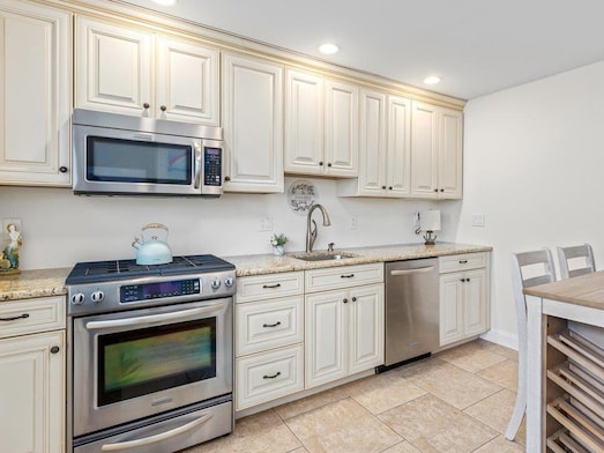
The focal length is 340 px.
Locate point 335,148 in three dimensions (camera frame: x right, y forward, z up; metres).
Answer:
(0.27, 2.73, 0.62)

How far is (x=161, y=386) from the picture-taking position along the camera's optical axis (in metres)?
1.82

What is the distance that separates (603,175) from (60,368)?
3668 millimetres

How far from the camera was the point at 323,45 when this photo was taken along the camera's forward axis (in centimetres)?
237

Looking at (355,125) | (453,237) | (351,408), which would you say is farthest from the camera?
(453,237)

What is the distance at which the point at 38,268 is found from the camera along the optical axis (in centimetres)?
206

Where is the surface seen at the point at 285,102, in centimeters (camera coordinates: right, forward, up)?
(-11, 249, 90)

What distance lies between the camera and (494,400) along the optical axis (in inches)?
91.0

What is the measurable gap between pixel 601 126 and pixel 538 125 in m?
0.45

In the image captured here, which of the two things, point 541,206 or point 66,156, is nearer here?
point 66,156

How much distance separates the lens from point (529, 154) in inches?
118

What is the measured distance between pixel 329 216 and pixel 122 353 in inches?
74.5

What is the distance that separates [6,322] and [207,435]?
1109mm

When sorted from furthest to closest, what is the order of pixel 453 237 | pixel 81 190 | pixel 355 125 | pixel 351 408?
pixel 453 237
pixel 355 125
pixel 351 408
pixel 81 190

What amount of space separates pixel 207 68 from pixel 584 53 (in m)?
2.68

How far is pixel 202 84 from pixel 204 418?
195cm

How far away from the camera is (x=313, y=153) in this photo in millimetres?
2631

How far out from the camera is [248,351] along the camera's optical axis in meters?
2.09

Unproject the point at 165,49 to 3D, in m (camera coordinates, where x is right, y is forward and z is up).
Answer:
(-0.81, 2.08, 1.07)

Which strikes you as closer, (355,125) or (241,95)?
(241,95)

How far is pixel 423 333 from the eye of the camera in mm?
2836

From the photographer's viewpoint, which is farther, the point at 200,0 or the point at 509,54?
the point at 509,54

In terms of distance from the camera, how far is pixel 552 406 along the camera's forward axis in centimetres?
145
